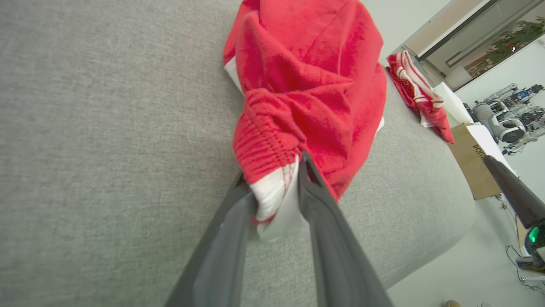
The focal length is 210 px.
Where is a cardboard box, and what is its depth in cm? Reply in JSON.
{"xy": [468, 150], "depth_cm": 161.0}
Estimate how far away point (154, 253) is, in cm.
9.9
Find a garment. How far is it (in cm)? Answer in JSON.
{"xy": [423, 99], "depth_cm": 39.4}
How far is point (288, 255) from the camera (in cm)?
13.7
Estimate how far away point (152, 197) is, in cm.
10.6
